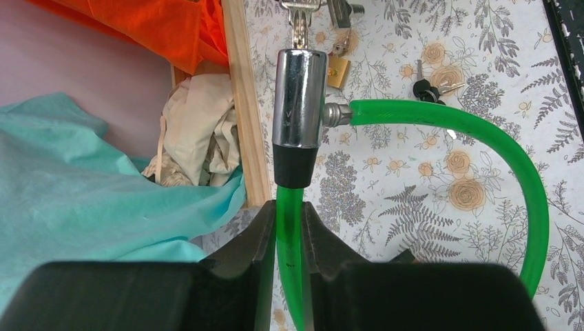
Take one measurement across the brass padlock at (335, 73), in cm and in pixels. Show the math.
Physical size ≈ 4.8 cm
Edges: (332, 87), (340, 57)
Size in the image = √((340 − 332)² + (87 − 57)²) = 31 px
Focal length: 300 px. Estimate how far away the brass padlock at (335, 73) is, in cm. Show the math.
Distance = focal length × physical size ÷ size in the image = 300 × 4.8 ÷ 31 = 46.5 cm
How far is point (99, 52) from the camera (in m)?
0.657
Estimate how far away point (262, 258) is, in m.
0.078
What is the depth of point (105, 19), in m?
0.370
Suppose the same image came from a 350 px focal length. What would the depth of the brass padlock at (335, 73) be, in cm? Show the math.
Distance = focal length × physical size ÷ size in the image = 350 × 4.8 ÷ 31 = 54.2 cm
